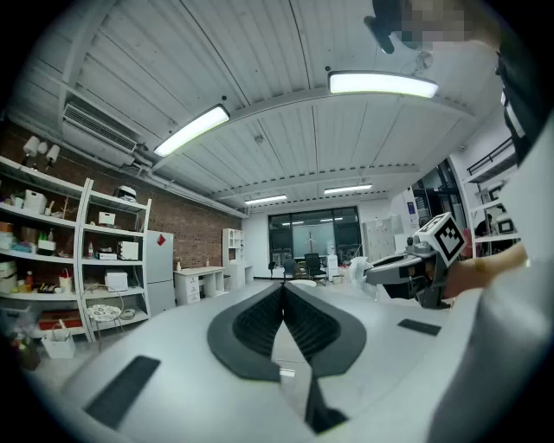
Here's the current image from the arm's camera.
<question>What's the depth of the spot at (356, 253) in this frame? No need to be exact.</question>
<answer>4.1 m</answer>
<question>What's the range from the camera to the spot at (381, 208)? No need to be exact.</question>
<answer>4.0 m</answer>
<question>Compute the norm of the vector from the spot at (381, 208) to the spot at (239, 165). No need to be exact.</question>
<answer>4.8 m</answer>
<question>How far into the scene is the spot at (179, 208), counting from the camera? No need to be exact.</question>
<answer>2.7 m</answer>
<question>How far away from the viewer does the spot at (213, 243) sit? No need to be exact.</question>
<answer>3.8 m</answer>
<question>As seen in the photo, which lies farther from the camera: the spot at (239, 165) or the spot at (273, 242)?</question>
<answer>the spot at (273, 242)</answer>
<question>How far away from the viewer does the spot at (296, 166) sit? No need to be exact.</question>
<answer>2.7 m</answer>
